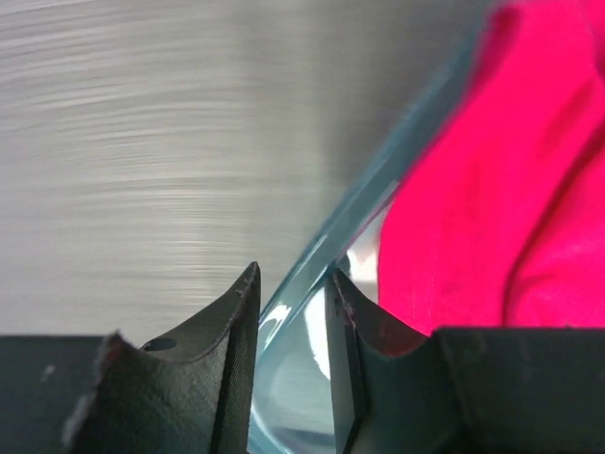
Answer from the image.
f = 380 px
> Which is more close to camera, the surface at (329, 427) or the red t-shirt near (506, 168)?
The red t-shirt near (506, 168).
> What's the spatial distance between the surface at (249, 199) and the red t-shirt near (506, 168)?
About 12.8 centimetres.
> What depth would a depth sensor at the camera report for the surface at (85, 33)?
About 17.9 centimetres.
